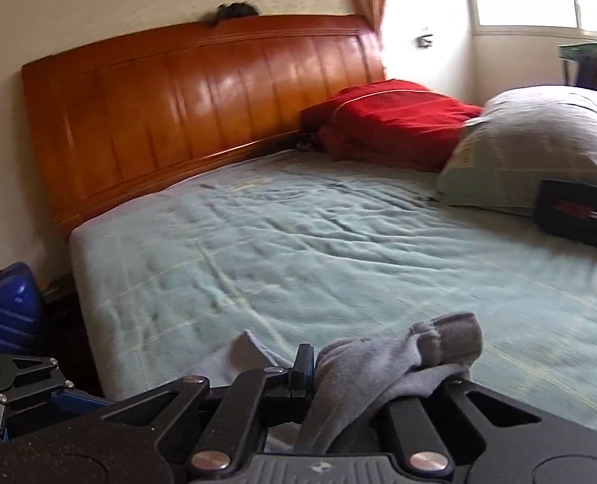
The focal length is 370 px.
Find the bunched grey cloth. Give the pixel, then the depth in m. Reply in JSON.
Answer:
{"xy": [398, 364], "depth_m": 0.089}

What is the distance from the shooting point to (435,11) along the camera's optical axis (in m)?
1.913

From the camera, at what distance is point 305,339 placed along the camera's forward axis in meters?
0.381

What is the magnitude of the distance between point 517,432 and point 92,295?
25.81 inches

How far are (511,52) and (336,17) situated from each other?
1.395m

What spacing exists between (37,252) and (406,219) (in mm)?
1187

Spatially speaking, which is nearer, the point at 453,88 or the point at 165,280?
the point at 165,280

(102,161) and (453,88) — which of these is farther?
(453,88)

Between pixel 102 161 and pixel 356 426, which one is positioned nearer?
pixel 356 426

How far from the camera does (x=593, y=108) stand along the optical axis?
2.066 feet

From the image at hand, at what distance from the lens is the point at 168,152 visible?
3.802 feet

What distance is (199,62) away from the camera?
1.155 metres

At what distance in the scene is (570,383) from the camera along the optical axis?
247 millimetres

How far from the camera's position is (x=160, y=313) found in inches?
18.46

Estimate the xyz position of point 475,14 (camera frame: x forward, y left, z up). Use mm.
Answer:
(2084, -1235, 1693)

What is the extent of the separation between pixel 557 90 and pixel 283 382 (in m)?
1.054

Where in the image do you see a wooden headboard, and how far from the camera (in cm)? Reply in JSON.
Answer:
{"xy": [194, 101], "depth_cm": 117.5}

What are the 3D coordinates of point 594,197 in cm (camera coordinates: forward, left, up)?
(45.9, -48.0, 8.4)

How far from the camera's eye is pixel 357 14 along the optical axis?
1534 millimetres
